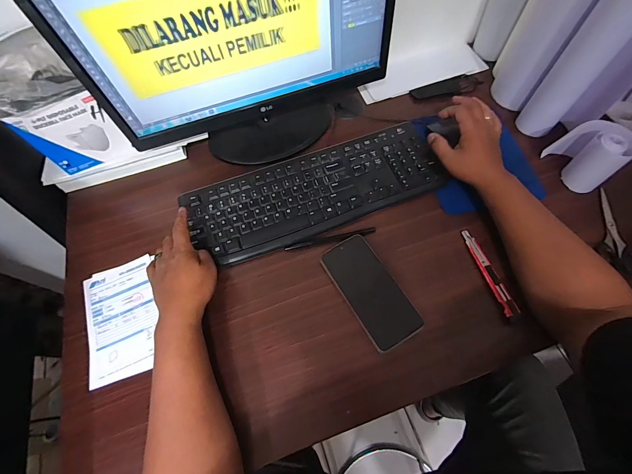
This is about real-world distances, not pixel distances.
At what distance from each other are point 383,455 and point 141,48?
1212 millimetres

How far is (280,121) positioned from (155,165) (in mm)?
250

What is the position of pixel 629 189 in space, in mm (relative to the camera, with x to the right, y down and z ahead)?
(503, -76, 476)

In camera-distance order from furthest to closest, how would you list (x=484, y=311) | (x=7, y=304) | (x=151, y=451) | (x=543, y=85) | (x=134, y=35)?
(x=7, y=304) > (x=543, y=85) > (x=484, y=311) > (x=134, y=35) > (x=151, y=451)

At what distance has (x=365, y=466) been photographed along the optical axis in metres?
0.966

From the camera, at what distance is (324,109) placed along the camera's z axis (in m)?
0.608

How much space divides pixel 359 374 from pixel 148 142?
47.7cm

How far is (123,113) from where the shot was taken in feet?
1.416

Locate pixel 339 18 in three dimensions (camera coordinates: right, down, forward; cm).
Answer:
(3.4, -31.2, 42.3)

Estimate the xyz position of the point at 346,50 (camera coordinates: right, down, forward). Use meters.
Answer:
(0.048, -0.293, 0.465)

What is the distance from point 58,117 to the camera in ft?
1.407

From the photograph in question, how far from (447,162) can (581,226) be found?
0.242 m

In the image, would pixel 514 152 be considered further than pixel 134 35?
Yes

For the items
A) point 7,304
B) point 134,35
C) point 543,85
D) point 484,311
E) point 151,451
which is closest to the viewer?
point 151,451

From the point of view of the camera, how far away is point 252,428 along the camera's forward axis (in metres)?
0.379

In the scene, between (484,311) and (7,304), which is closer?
(484,311)

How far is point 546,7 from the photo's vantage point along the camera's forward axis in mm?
449

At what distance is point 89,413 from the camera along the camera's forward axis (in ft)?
1.283

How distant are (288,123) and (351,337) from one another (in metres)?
0.418

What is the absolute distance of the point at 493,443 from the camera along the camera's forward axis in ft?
1.737

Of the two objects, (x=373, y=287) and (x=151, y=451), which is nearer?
(x=151, y=451)

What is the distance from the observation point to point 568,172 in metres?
0.500

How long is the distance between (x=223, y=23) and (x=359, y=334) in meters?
0.447
